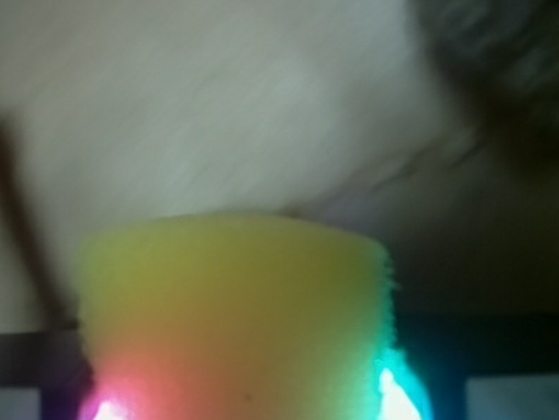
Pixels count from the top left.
The z-distance from the camera to pixel (191,194) is 0.075 m.
The depth of pixel (25,205) is 0.078 m.
Judging by eye, pixel (513,179) is 0.069 m from the camera.
The estimated depth of pixel (226,149) from the camera is 0.074 m.
The camera sees pixel (184,117) at a depth of 0.074 m.
distance from pixel (226,149) to pixel (25,205) is roughly 0.038 m
Pixel (150,207) is at a depth of 0.076 m.
